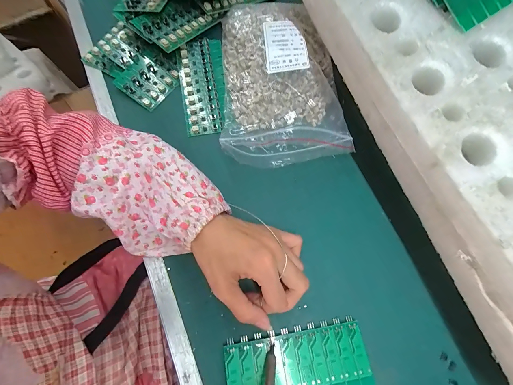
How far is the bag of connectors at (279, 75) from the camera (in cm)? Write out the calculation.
Edges: (284, 3), (284, 166)
Real span ≈ 20.8 cm
Span in the image = 166 - 3 = 163 px
Focal length ≈ 250 px
Distance = focal length · real span / span in the image = 250 · 20.8 / 163 = 31.9 cm
